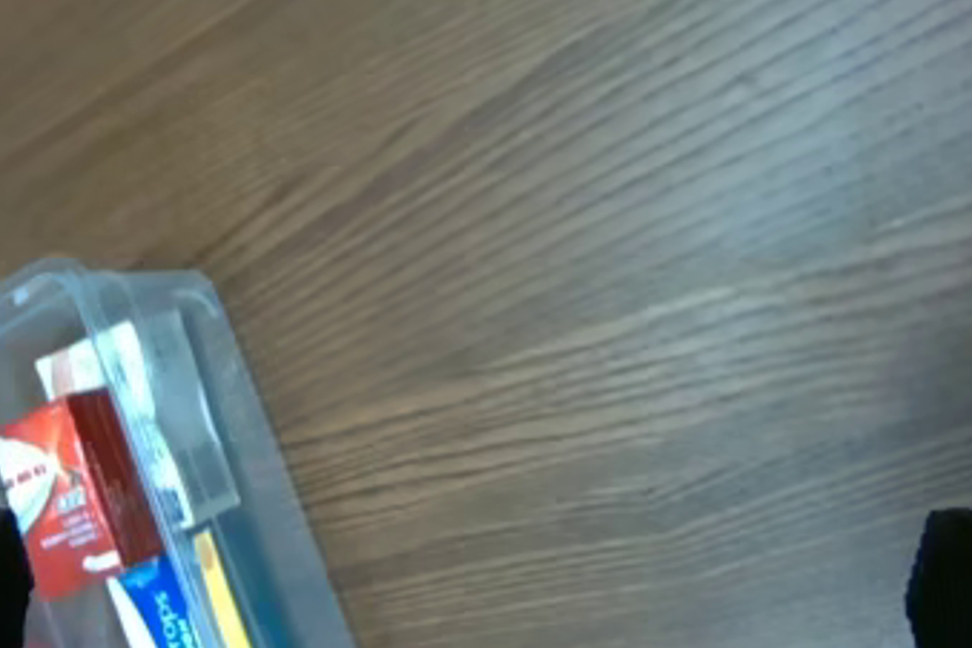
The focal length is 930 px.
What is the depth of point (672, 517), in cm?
39.7
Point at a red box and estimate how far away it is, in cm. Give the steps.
Pixel: (58, 448)
Edge pixels: (46, 406), (103, 577)
Span in the image = sqrt((103 - 46)^2 + (577 - 406)^2) = 180 px
Physical span ≈ 8.7 cm
Depth = focal length * physical span / span in the image = 930 * 8.7 / 180 = 44.9 cm
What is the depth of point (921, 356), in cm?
35.4
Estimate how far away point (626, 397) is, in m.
0.40
